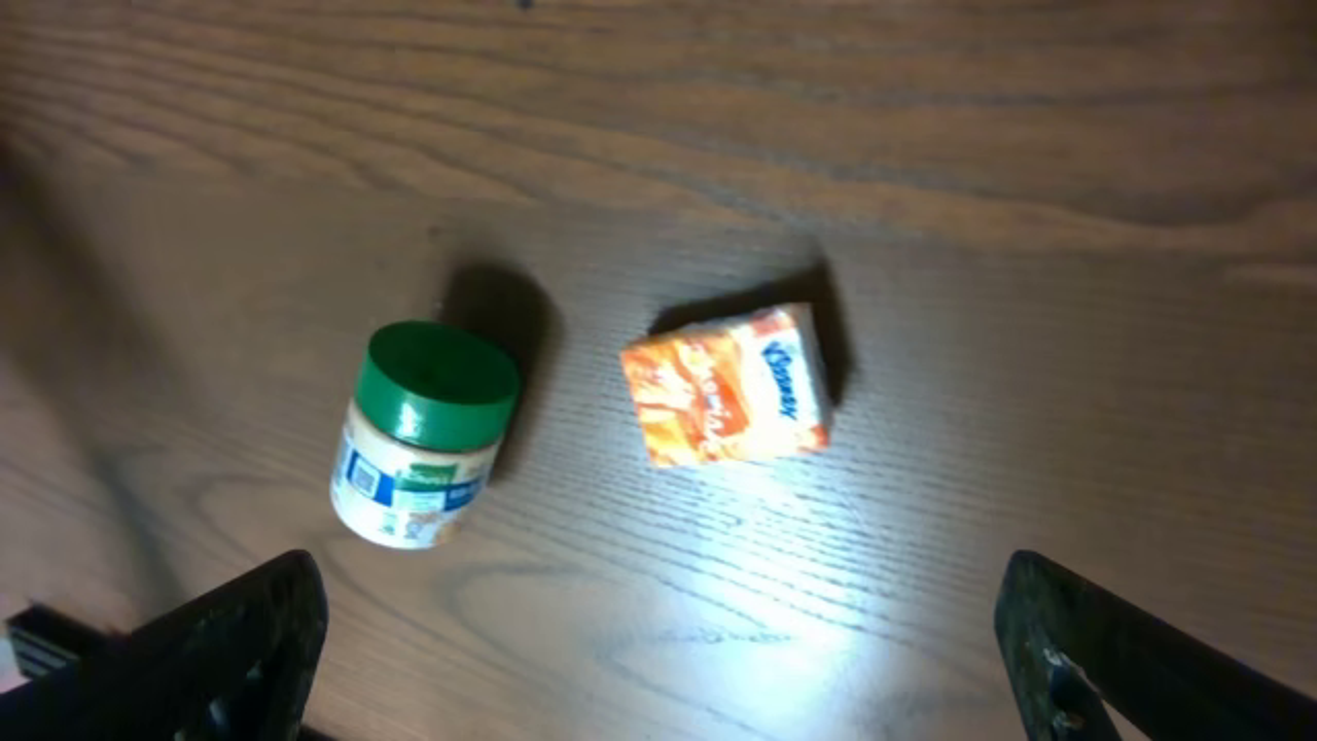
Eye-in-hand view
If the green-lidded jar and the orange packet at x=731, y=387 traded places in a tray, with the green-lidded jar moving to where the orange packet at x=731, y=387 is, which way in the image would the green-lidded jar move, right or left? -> right
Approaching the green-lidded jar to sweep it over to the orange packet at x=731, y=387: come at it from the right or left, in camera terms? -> left
